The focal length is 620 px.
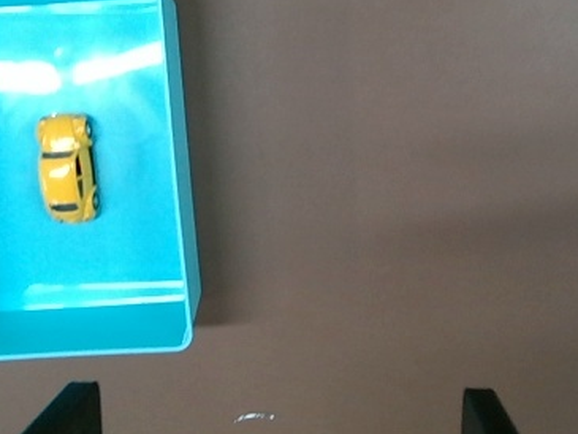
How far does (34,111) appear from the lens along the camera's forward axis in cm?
60.4

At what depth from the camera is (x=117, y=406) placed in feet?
2.166

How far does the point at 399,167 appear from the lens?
0.601m

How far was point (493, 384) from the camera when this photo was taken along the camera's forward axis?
644 mm

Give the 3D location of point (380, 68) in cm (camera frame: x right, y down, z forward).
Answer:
(8.9, -14.3, 58.3)

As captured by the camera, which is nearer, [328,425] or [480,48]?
[480,48]

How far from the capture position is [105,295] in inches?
25.16

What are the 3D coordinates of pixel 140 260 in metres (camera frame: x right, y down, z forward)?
(-0.150, 0.043, 0.631)

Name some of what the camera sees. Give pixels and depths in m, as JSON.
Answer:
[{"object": "car", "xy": [68, 167], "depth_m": 0.573}]

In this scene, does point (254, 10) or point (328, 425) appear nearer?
point (254, 10)

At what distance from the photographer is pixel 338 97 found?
590 millimetres

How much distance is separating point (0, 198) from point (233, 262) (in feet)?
0.784

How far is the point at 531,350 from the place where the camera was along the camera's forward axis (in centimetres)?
63.6

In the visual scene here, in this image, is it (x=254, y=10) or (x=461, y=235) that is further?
(x=461, y=235)

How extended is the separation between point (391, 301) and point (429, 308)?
0.040 m

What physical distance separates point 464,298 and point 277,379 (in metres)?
0.211

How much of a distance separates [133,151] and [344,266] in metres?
0.238

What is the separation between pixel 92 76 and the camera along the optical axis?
23.44 inches
